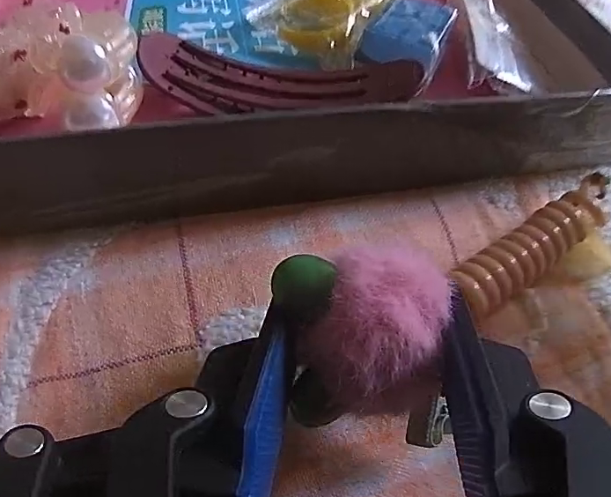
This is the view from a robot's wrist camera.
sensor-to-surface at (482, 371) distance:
0.087 m
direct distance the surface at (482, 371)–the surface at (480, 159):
0.104 m
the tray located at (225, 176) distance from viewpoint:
0.152 m
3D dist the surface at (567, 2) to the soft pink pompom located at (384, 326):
0.204 m
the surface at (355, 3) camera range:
0.218 m
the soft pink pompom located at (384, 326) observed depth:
0.098 m
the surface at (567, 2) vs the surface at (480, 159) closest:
the surface at (480, 159)
